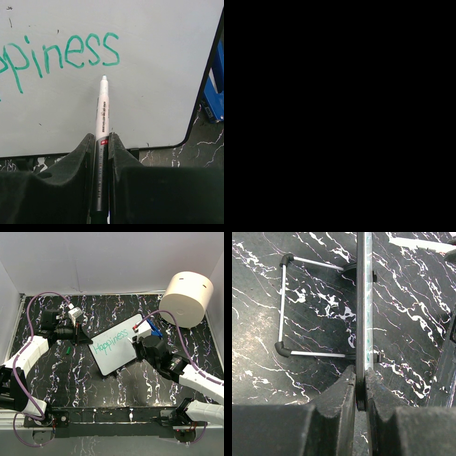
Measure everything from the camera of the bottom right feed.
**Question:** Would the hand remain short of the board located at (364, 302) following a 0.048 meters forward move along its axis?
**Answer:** no

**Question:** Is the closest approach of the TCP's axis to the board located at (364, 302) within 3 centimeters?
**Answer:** no

